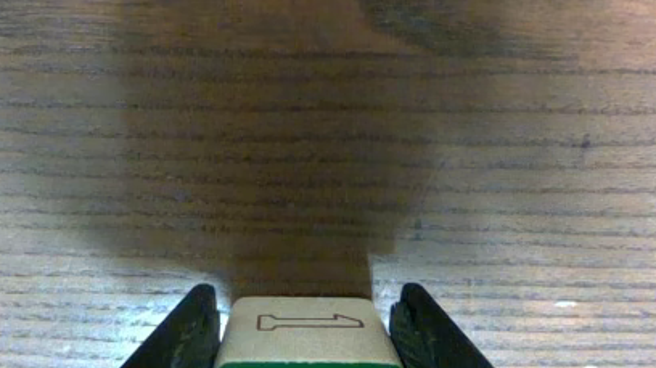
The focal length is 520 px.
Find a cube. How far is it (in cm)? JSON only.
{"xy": [306, 359], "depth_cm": 7.6}
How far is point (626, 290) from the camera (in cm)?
11.4
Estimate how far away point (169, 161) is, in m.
0.101
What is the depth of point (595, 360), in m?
0.117
